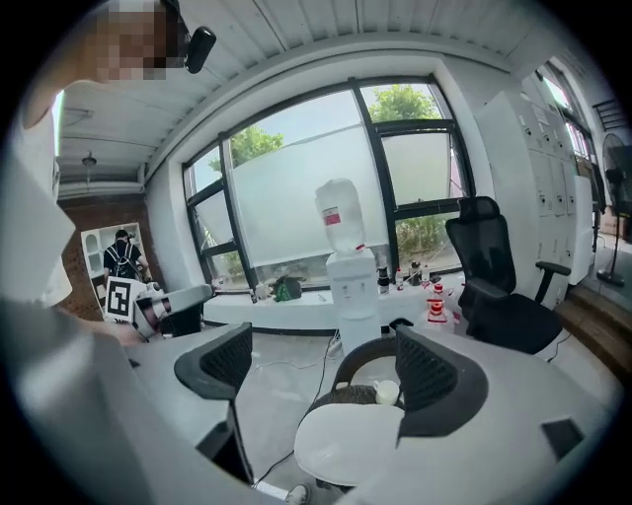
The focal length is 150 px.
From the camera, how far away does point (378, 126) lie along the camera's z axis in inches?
43.18

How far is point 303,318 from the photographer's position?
1.425m

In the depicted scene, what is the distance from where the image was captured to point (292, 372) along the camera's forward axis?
103.7 cm

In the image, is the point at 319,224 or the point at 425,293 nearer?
the point at 425,293

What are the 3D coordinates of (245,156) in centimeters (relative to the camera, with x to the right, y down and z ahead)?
(-89.7, -120.8, 154.3)

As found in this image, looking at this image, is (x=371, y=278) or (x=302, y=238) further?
(x=302, y=238)

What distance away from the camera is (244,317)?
5.328ft

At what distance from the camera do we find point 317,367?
105.7 cm

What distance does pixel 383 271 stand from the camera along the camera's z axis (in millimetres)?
1237

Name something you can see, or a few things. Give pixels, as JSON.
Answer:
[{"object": "cushion", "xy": [346, 445]}]

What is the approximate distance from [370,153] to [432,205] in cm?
77.0

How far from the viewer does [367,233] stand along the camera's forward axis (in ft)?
4.744

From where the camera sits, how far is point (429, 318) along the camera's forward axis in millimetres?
719

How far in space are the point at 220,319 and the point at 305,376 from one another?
146.6 centimetres

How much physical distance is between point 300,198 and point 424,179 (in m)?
1.316

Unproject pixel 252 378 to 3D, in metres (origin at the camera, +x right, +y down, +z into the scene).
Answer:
(-0.559, 1.061, 0.990)

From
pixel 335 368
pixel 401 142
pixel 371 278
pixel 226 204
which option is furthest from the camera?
pixel 226 204

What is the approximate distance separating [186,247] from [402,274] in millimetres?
2771
